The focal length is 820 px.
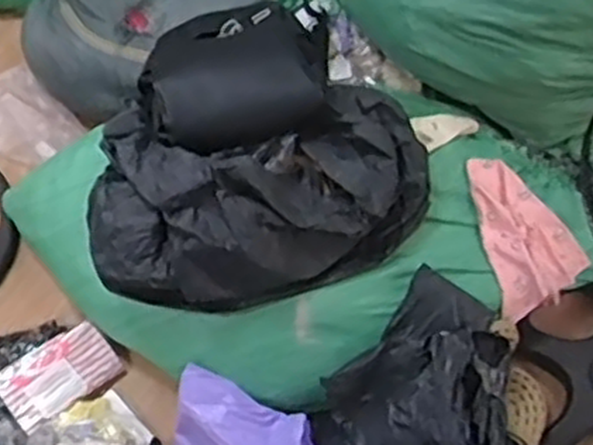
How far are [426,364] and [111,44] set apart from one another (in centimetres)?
95.5

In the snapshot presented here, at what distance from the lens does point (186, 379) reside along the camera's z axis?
1497 millimetres

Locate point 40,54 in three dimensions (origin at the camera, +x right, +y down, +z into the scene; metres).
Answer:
(-0.581, -0.381, 1.851)

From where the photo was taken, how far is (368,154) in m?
1.447

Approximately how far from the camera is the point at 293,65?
4.739 feet

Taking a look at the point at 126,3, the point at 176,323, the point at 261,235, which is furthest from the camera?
the point at 126,3

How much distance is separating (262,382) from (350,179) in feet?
1.372

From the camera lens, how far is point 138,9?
178.3 cm

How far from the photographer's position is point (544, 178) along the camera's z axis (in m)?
1.597

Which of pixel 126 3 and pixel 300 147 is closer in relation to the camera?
pixel 300 147

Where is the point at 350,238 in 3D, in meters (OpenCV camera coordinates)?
(0.094, 0.028, 1.444)

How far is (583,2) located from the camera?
4.611ft

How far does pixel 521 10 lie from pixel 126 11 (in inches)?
33.21

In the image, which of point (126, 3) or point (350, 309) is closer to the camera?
point (350, 309)

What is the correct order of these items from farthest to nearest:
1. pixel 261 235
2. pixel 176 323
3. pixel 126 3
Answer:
pixel 126 3 → pixel 176 323 → pixel 261 235

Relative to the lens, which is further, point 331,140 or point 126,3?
point 126,3

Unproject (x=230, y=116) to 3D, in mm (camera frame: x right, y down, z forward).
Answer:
(-115, -184, 1418)

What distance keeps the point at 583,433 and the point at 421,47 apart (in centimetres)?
81.2

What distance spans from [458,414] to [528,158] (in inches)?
21.23

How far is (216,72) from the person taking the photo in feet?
4.672

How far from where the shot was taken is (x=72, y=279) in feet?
5.237

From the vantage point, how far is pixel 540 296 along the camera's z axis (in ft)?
5.101

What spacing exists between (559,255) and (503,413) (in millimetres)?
316
